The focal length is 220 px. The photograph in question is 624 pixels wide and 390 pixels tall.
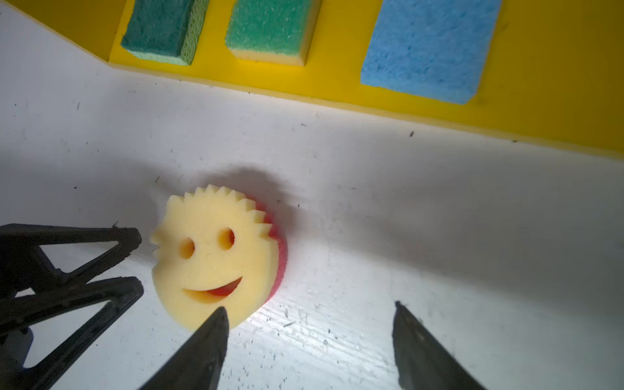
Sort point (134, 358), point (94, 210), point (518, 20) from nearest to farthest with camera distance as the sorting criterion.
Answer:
point (518, 20) → point (134, 358) → point (94, 210)

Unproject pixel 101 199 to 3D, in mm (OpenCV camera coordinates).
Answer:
(-234, 7, 246)

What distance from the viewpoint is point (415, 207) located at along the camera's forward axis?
16.8 centimetres

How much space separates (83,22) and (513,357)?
0.457m

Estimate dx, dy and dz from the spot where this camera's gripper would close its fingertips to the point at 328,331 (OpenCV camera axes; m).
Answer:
(0.014, 0.052, 0.079)

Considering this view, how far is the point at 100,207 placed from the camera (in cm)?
24.5

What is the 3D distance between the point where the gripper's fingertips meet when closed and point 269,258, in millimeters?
66

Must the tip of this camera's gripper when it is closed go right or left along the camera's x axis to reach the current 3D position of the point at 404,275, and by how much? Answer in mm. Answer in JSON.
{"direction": "right", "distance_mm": 71}

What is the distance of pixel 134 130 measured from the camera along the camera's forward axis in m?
0.244

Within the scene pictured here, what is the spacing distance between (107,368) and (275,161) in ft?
0.848

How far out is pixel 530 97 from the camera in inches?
5.78

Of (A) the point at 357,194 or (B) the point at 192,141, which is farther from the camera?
(B) the point at 192,141

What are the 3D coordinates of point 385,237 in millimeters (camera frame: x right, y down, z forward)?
(59, 32, 171)

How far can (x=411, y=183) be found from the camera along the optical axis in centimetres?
17.1

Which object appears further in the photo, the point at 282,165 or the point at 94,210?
the point at 94,210

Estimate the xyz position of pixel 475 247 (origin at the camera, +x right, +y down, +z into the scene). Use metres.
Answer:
(0.118, 0.037, 0.156)

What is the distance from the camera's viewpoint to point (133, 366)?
21.4 centimetres

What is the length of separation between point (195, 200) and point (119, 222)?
13.4cm

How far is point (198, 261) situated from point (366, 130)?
0.165 metres

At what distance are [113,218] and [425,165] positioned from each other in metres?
0.315

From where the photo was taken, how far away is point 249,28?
18.3 centimetres

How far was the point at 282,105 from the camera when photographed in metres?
0.204

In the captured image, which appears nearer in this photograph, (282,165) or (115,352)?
(282,165)

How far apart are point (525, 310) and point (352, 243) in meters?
0.119

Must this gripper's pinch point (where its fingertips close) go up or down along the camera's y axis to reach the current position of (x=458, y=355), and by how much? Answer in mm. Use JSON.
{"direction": "down", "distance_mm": 55}

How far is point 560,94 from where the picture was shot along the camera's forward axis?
5.63 inches

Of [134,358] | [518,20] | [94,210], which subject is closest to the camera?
[518,20]
